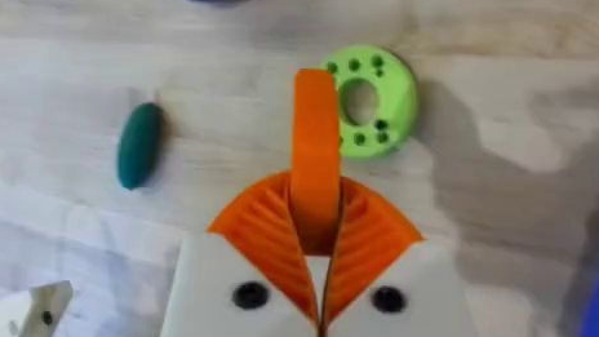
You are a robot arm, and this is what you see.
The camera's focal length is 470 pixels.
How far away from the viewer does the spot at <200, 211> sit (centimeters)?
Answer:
~47.3 centimeters
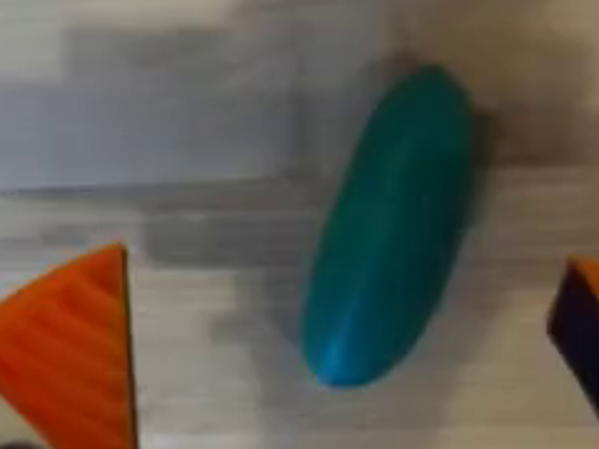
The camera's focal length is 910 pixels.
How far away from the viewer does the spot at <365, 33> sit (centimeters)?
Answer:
~22.7 centimeters
